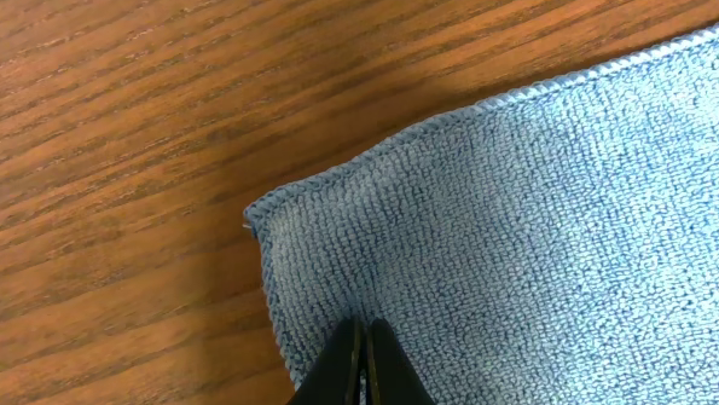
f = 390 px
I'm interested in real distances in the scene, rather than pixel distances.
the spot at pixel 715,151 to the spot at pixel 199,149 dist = 12.7 cm
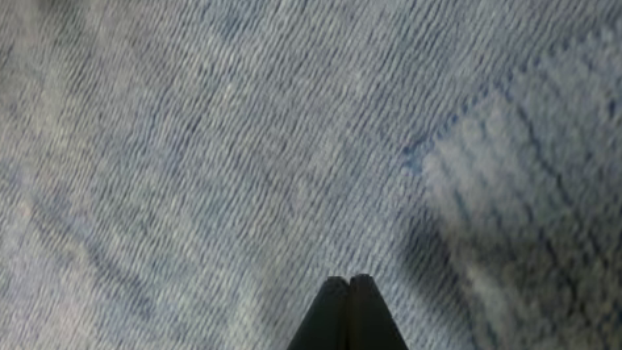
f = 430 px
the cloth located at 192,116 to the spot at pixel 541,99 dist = 10.2 cm
